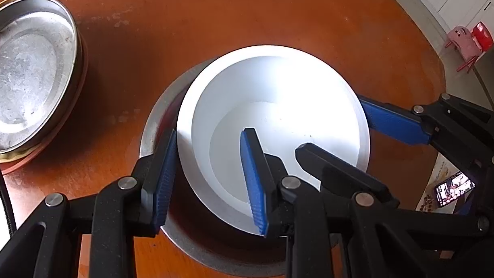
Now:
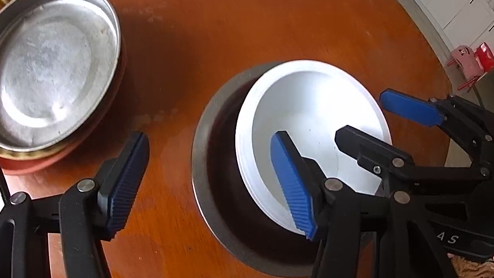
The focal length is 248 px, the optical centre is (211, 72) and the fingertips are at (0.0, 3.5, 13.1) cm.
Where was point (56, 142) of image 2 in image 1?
[23, 143]
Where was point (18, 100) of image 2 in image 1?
out of view
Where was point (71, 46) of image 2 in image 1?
[40, 56]
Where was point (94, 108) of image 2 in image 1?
[53, 111]
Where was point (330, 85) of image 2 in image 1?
[291, 68]
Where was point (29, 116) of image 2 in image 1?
[6, 123]
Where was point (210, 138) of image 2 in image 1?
[157, 135]
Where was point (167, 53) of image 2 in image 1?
[131, 56]
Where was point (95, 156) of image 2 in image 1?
[65, 157]
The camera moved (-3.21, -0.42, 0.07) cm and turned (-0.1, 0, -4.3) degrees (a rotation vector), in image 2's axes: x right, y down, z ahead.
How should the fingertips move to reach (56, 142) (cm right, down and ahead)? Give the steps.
Same point in image 1: (23, 143)
Lens distortion: too large to triangulate
Depth by eye ≈ 11.8 cm
Right of the camera ≈ -8.9 cm
Down from the camera ≈ 4.0 cm
Offset = (right, down, depth) - fingertips = (-8.9, 4.0, 11.8) - (0.0, 3.5, 13.1) = (-8.9, 0.5, -1.3) cm
Between the fingers? no
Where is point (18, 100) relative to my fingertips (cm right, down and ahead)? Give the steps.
Same point in image 1: out of view, so can't triangulate
Depth by eye ≈ 14.4 cm
Right of the camera ≈ -14.6 cm
Down from the camera ≈ 2.2 cm
Offset = (right, down, depth) - fingertips = (-14.6, 2.2, 14.4) - (0.0, 3.5, 13.1) = (-14.6, -1.3, 1.3) cm
Between the fingers? no
